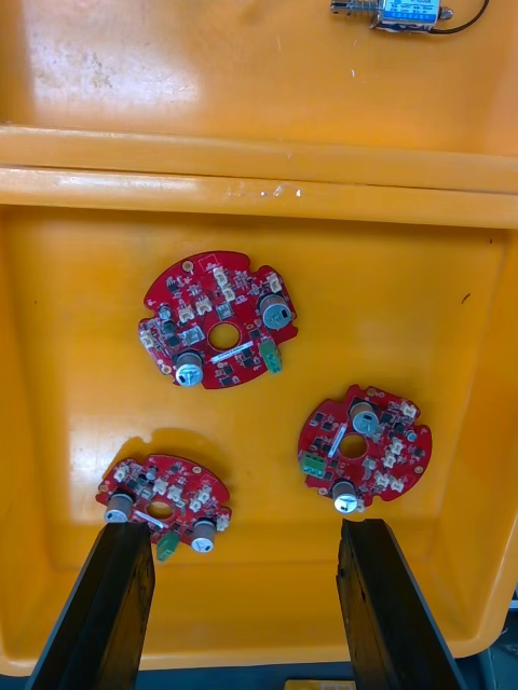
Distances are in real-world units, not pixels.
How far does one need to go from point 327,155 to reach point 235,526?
0.267 metres

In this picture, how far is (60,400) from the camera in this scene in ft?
0.901

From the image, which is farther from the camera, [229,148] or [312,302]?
[312,302]

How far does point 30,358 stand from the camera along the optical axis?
263 mm

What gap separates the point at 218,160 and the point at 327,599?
0.309 meters

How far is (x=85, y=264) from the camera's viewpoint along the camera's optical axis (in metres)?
0.246

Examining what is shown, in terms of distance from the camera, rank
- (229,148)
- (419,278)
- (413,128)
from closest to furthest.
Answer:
(229,148)
(413,128)
(419,278)

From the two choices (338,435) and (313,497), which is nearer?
(338,435)

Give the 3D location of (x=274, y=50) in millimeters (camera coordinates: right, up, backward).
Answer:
(13, 147, -217)

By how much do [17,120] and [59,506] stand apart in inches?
9.87

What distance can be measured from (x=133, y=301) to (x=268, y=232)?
0.090 meters

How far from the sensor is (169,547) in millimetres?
305

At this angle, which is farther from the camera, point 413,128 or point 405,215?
point 413,128

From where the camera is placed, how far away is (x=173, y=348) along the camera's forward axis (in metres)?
0.259

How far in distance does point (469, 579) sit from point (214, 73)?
1.182ft

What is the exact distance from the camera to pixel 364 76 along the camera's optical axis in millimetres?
224

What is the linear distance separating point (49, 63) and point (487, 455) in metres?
0.345

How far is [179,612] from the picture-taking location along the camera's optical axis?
0.295 metres

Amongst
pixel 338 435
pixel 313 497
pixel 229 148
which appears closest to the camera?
pixel 229 148

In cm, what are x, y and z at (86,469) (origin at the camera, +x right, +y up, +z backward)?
(-11.3, -9.4, -29.4)

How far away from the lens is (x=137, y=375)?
272mm

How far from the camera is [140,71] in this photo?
0.708ft

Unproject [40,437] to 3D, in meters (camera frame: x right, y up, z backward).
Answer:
(-0.140, -0.069, -0.283)
